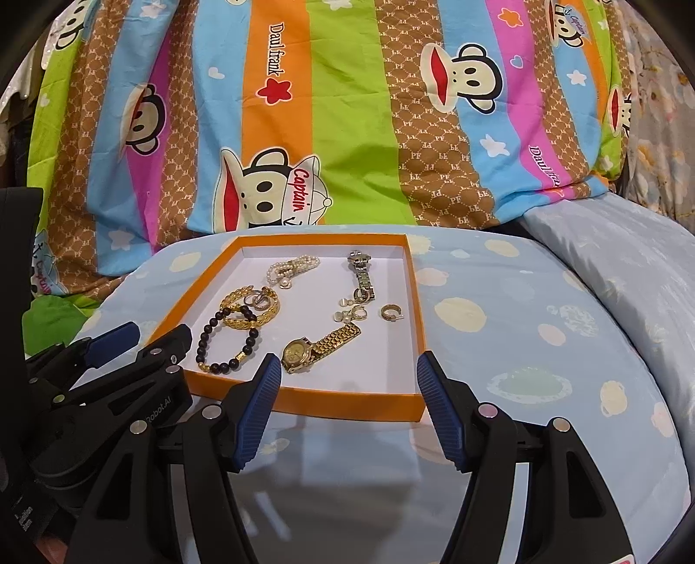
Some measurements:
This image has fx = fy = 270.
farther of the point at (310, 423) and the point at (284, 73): The point at (284, 73)
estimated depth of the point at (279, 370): 11.2 cm
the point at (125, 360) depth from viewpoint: 18.9 cm
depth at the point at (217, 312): 22.2 cm
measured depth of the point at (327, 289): 26.9 cm
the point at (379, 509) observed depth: 10.6 cm
